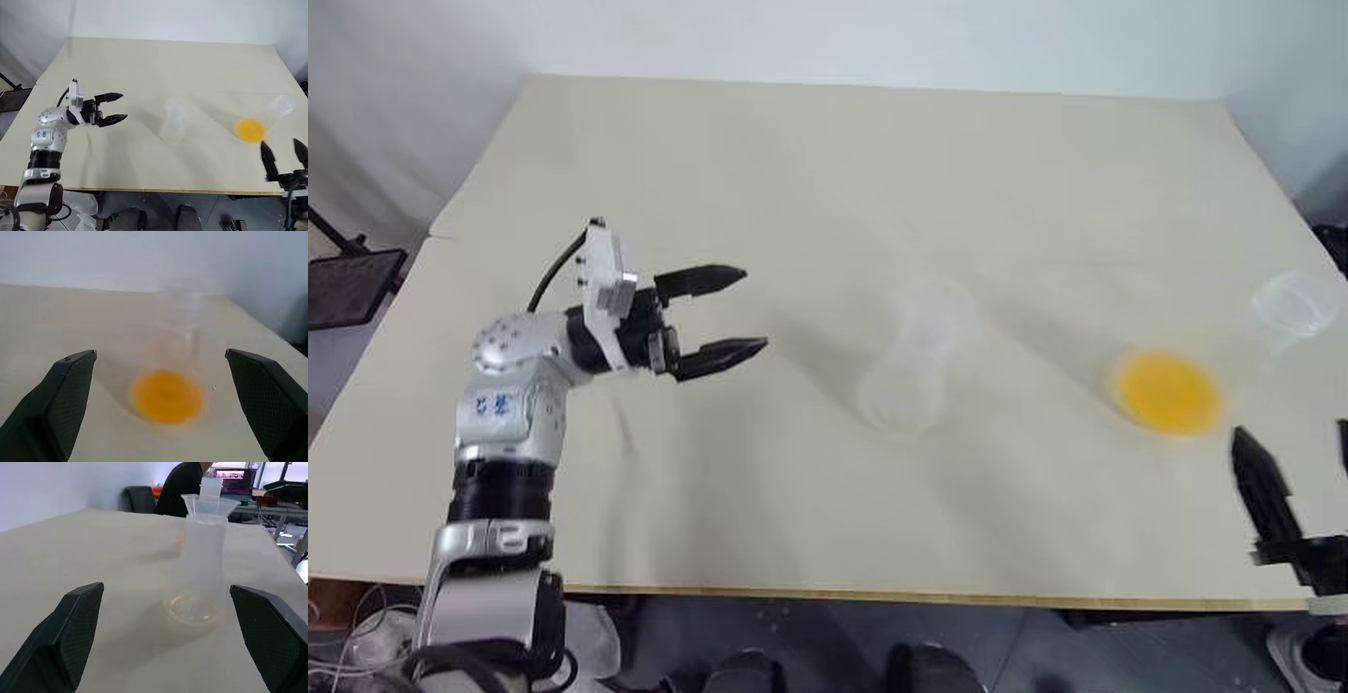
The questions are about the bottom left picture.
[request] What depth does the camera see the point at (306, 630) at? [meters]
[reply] ~0.060 m
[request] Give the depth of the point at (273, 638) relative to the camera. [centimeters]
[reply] ~6.8 cm
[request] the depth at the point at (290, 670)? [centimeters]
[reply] ~6.1 cm
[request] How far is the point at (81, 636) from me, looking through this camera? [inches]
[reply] ~2.8 in
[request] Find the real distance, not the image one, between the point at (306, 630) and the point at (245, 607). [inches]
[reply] ~1.1 in
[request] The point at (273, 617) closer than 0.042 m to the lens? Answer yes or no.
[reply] No
